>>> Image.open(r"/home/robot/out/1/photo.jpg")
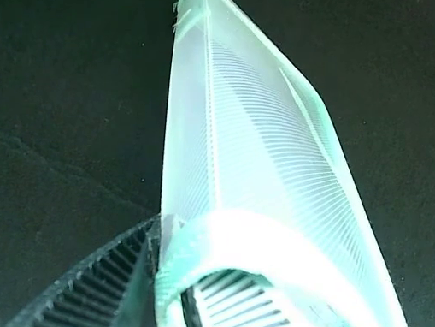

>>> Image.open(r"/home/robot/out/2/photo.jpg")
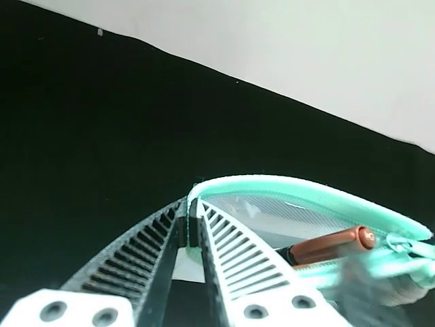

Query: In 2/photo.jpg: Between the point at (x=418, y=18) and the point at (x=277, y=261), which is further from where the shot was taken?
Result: point at (x=418, y=18)
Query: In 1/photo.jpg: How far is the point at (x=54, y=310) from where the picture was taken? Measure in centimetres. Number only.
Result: 8.6
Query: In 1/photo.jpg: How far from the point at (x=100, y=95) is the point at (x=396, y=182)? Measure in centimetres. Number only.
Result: 21.1
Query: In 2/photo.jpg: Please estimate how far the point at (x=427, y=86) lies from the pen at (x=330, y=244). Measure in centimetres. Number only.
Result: 25.3
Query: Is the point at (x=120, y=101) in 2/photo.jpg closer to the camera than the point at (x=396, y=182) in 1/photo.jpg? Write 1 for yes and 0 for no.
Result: 1
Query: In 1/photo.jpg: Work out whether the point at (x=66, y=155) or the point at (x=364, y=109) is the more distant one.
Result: point at (x=364, y=109)
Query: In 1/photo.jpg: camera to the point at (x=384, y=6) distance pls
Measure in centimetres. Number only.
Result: 26.5
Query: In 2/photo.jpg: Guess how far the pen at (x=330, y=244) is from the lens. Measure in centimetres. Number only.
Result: 15.8
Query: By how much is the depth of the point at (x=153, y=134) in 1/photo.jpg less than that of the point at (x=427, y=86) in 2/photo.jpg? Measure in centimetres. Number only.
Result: 7.8
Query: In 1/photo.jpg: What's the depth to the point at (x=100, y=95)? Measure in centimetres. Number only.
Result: 22.8
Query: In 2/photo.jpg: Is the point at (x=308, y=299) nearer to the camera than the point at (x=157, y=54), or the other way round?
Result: point at (x=308, y=299)
